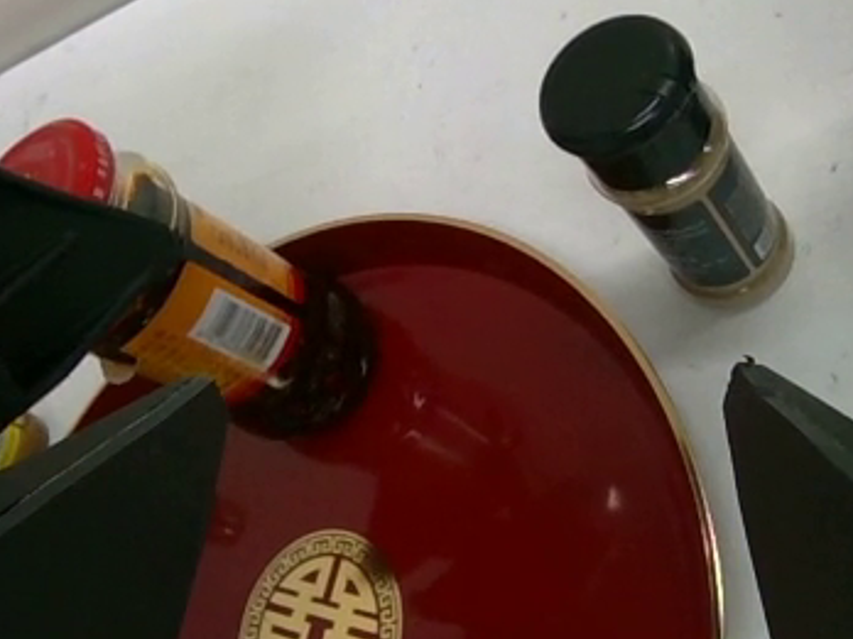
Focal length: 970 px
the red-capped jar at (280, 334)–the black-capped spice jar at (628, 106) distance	15.4cm
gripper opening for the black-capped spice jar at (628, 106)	3.5cm
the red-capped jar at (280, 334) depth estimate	32.7cm
